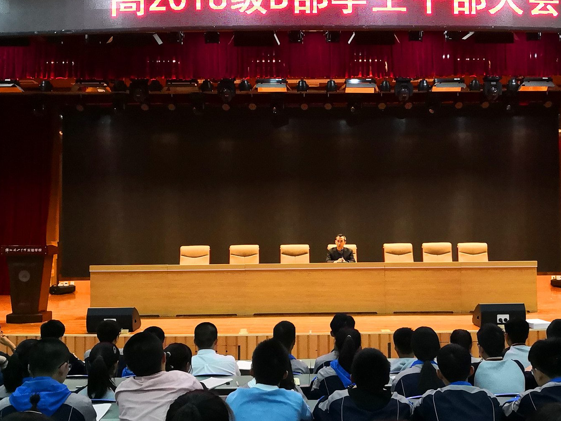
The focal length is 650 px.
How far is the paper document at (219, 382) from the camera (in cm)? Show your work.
Edge pixels: (205, 386), (231, 377)
Physical size ≈ 19.0 cm
Size in pixels = √((231 - 205)² + (386 - 377)²) = 28 px
Depth = focal length × physical size / size in pixels = 650 × 19.0 / 28 = 441.1 cm
